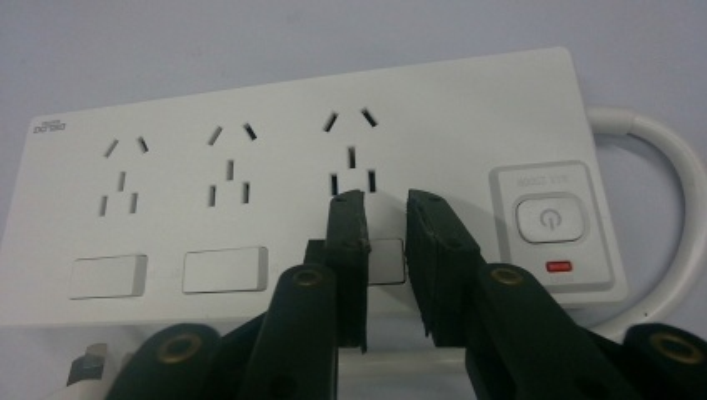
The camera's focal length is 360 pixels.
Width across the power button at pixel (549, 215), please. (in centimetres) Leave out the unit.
1.8
